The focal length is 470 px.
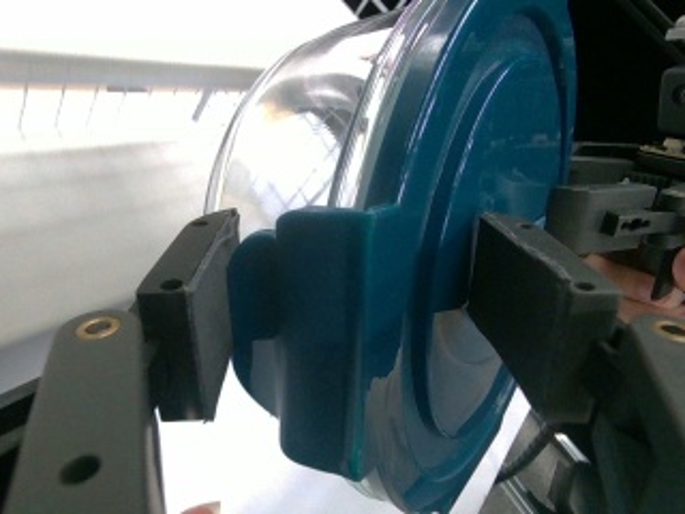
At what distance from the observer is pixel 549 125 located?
0.17 meters

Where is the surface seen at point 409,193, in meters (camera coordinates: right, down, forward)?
(0.013, -0.013, 0.093)

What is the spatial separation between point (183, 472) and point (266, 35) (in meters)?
0.59

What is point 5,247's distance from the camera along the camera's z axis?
0.28 metres

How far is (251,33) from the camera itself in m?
0.64

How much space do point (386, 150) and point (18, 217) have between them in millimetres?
298

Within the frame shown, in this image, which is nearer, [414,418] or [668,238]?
[414,418]

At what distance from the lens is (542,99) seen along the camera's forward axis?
162mm

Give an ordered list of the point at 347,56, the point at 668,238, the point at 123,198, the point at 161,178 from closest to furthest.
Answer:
1. the point at 347,56
2. the point at 668,238
3. the point at 123,198
4. the point at 161,178

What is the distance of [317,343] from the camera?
93 mm

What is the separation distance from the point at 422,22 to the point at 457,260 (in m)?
0.06

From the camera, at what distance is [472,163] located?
115mm

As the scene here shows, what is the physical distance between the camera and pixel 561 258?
8.8 cm

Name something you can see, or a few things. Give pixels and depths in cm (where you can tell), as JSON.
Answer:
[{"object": "lid", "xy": [484, 161], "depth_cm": 12.5}, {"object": "clear bowl", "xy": [292, 138]}]

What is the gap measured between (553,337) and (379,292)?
0.03 meters

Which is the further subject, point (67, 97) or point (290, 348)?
point (67, 97)

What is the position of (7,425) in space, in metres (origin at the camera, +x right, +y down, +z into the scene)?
(-0.050, 0.025, 0.067)

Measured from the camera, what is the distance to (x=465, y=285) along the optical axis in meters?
0.12
